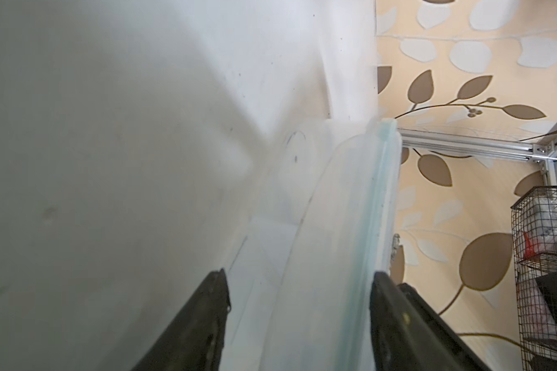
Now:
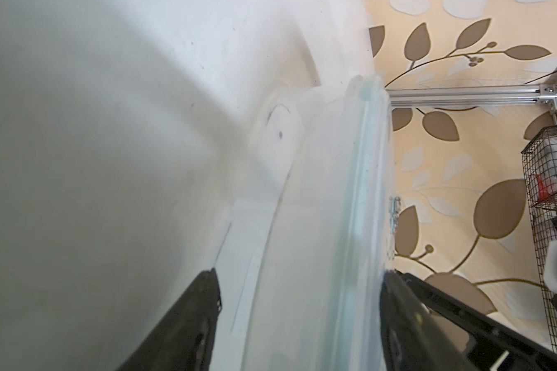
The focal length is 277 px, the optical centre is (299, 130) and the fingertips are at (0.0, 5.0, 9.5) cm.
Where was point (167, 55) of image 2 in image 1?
[220, 83]
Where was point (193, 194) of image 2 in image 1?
[222, 207]
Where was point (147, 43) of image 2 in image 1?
[208, 72]
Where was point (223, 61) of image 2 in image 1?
[260, 91]
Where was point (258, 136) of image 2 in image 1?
[278, 158]
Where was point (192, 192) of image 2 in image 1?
[222, 205]
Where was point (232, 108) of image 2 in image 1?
[261, 133]
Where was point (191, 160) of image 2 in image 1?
[225, 177]
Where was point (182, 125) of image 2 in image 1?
[222, 144]
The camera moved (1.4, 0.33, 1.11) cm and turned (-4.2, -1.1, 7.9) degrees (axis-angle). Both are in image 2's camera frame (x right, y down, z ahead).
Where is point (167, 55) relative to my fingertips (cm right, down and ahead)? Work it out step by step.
In image 1: (220, 83)
Lens distortion: small
With the camera's turn undone = (220, 83) rotated by (4.2, 1.1, -7.9) degrees = (218, 73)
Parallax in x = 218 - 167 = 51 px
Pixels from centre = 218 - 299 = -81 px
Depth = (focal length · move right - pixels from centre · move ahead) / parallax = (277 · 1.4 - (-81) · 1.11) / 51 = (387.8 - (-89.91)) / 51 = 477.71 / 51 = 9.4 cm
Right of the camera = (x - centre x) · depth / focal length = (167 - 299) · 9.4 / 277 = -4.5 cm
Down from the camera = (y - centre y) · depth / focal length = (55 - 130) · 9.4 / 277 = -2.5 cm
Offset = (right, down, depth) - fingertips = (-4.5, -2.5, 9.4) - (0.0, 5.0, 9.5) = (-4.5, -7.5, -0.1) cm
Between the fingers? no
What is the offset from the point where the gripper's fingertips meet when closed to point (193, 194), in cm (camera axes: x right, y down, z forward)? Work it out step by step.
In image 1: (222, 207)
Lens distortion: small
With the camera's turn undone = (222, 207) rotated by (4.2, 1.1, -7.9) degrees = (239, 194)
Parallax in x = 239 - 193 = 46 px
Pixels from centre = 239 - 299 = -60 px
Depth = (focal length · move right - pixels from centre · move ahead) / parallax = (277 · 1.4 - (-60) · 1.11) / 46 = (387.8 - (-66.6)) / 46 = 454.4 / 46 = 9.9 cm
Right of the camera ≈ -3.8 cm
Down from the camera ≈ 2.1 cm
Offset = (right, down, depth) - fingertips = (-3.8, 2.1, 9.9) - (0.0, 5.0, 9.5) = (-3.8, -2.9, 0.4) cm
Between the fingers? no
